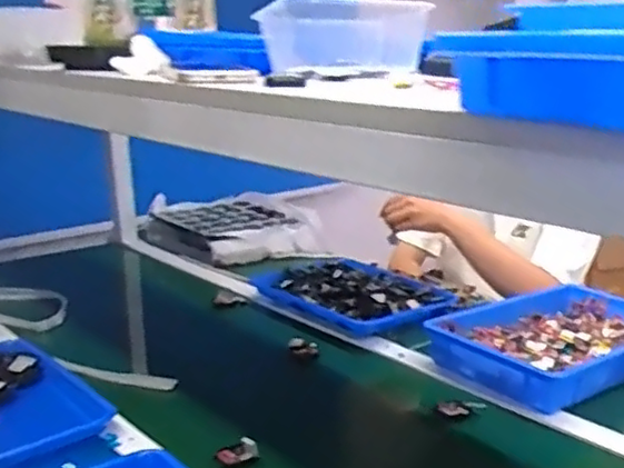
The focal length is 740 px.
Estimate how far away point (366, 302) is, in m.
1.27
